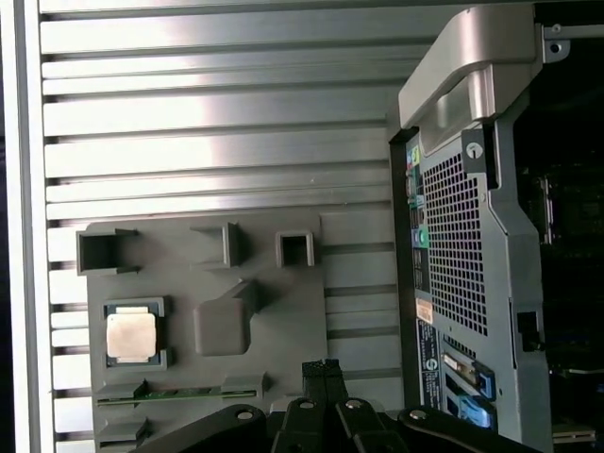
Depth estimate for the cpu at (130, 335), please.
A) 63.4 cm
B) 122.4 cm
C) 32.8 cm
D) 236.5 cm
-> C) 32.8 cm
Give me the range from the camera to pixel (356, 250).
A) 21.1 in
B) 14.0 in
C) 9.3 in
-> B) 14.0 in
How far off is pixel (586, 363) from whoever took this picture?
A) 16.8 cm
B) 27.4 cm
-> B) 27.4 cm
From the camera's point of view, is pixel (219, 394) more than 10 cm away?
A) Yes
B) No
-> A) Yes
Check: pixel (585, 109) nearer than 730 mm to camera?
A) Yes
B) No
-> A) Yes
